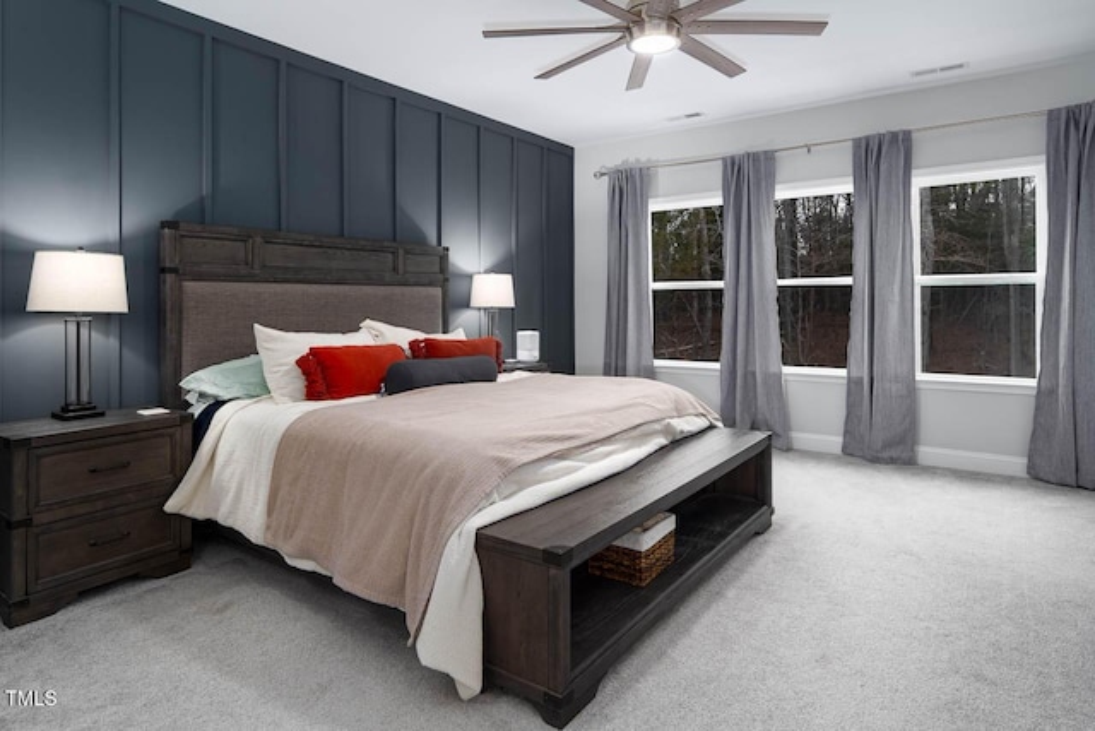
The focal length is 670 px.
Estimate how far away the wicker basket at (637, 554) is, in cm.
241.6
